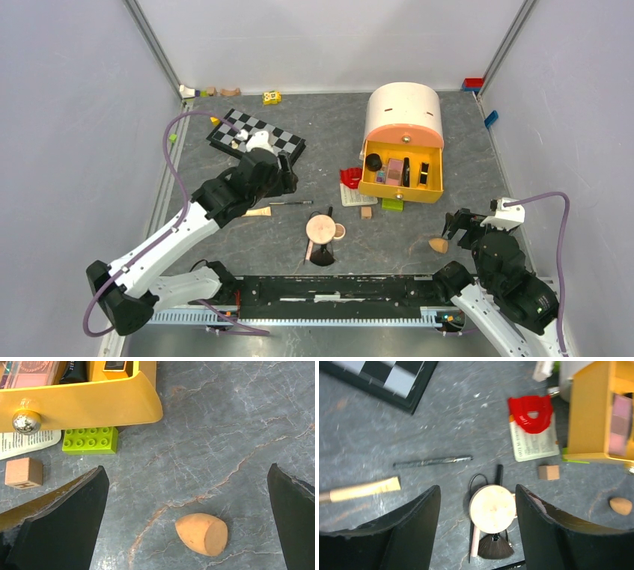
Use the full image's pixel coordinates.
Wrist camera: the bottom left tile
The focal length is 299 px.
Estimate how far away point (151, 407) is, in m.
0.26
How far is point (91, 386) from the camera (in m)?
0.22
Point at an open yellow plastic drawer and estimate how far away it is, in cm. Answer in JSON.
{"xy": [37, 404], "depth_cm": 24.2}
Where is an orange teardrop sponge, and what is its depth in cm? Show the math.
Location: (203, 533)
Endpoints: (175, 527), (227, 540)
Apparent size = √((227 - 175)² + (540 - 527)²) = 54 px
True size ≈ 5.6 cm
Depth = focal length · true size / apparent size = 299 · 5.6 / 54 = 31.0 cm
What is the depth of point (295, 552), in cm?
11.1
